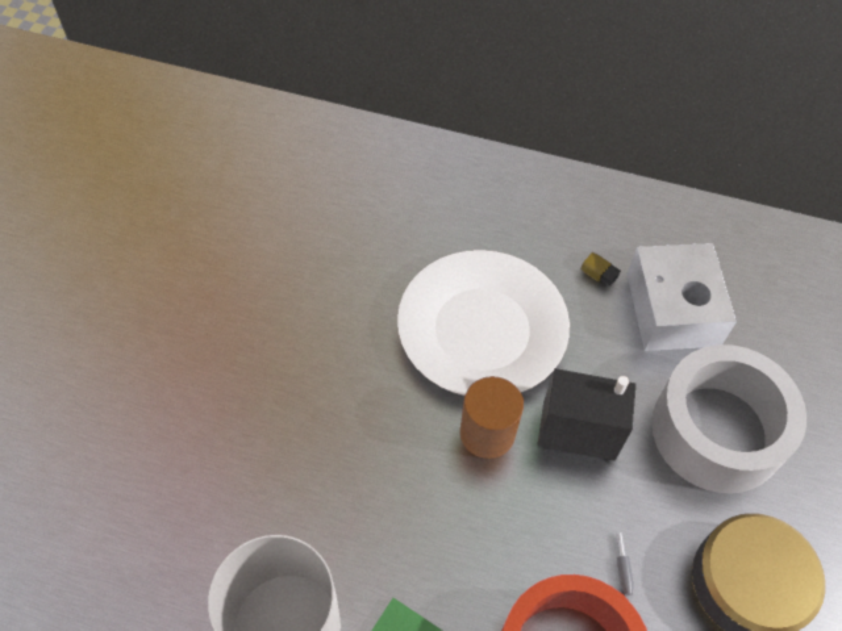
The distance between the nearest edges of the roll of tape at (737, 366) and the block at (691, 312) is 24 mm.
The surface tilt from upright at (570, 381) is 90 deg.
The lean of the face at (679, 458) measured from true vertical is 0 deg.
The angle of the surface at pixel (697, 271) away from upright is 90 deg.
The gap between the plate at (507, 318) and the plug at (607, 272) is 37 mm.
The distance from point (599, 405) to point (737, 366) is 125 mm.
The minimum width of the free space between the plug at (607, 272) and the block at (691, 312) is 8 mm.
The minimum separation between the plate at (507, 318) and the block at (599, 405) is 10 mm.
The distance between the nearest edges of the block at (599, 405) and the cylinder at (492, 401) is 18 mm.
